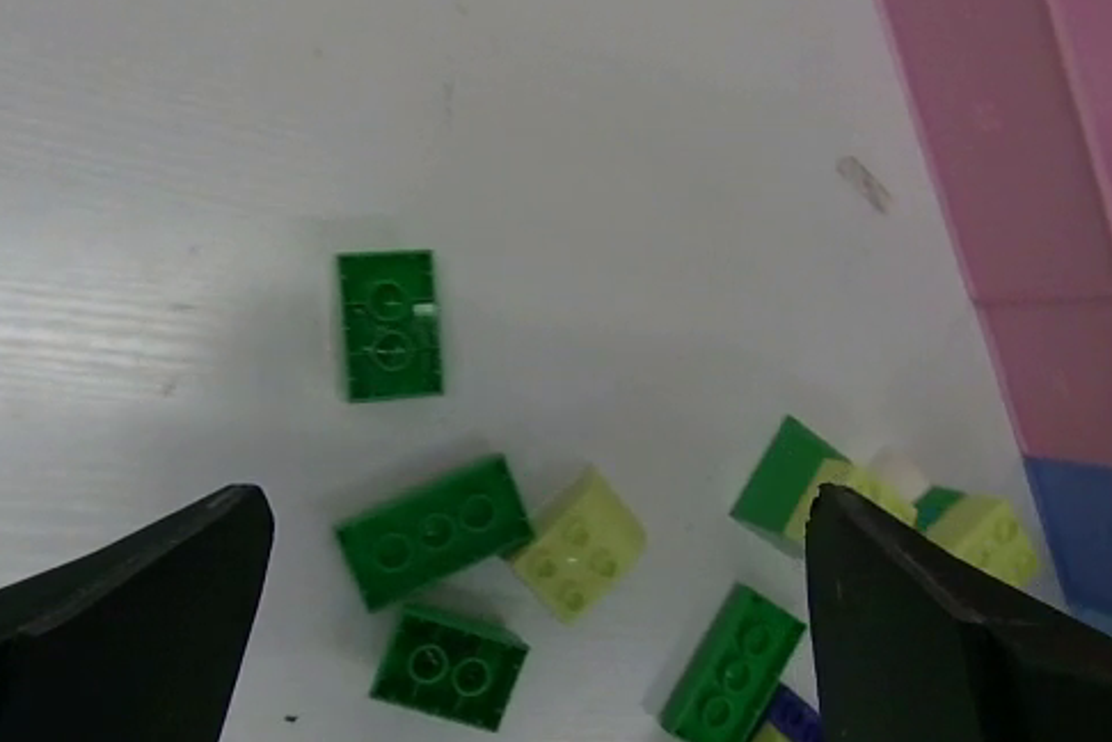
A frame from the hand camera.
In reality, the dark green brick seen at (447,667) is 0.05 metres wide.
